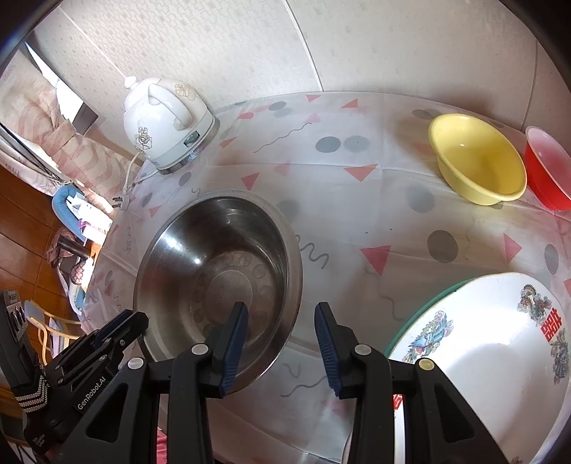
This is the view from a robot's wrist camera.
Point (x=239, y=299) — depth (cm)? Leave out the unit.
20.2
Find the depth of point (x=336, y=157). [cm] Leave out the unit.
22.7
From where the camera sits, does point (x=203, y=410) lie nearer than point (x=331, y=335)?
yes
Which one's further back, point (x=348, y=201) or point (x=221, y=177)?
point (x=221, y=177)
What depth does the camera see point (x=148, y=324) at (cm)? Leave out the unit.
17.3
